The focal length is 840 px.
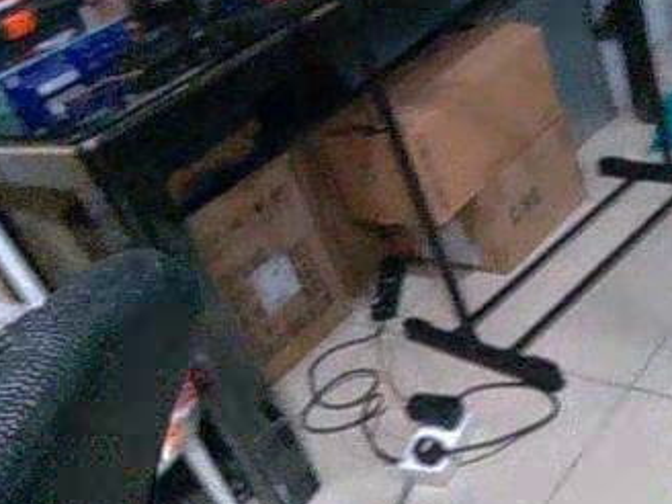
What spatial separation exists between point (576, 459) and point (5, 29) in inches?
42.46

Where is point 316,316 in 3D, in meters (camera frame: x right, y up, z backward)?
(-0.034, -0.123, -1.617)

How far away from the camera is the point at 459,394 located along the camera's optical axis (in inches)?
53.58

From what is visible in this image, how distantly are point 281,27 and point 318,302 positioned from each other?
2.002ft

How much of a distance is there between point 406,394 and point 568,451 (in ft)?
1.04

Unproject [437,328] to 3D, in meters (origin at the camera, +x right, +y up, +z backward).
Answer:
(0.182, -0.136, -1.479)

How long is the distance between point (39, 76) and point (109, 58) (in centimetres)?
10.8

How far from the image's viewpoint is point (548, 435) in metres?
1.22

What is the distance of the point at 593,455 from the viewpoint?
115.2 centimetres

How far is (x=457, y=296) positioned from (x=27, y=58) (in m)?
0.78

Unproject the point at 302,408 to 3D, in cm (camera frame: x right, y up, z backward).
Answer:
(-5.6, -27.5, -148.7)

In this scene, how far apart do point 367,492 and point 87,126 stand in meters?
0.66

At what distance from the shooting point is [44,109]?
1.27 m

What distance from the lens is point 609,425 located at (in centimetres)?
118.6

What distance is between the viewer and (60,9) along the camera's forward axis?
4.524ft

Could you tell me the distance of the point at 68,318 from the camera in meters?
0.08

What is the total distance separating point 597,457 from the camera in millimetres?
1146

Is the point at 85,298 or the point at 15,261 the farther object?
the point at 15,261

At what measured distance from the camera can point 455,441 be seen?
1.23 metres

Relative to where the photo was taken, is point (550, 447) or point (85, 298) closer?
point (85, 298)
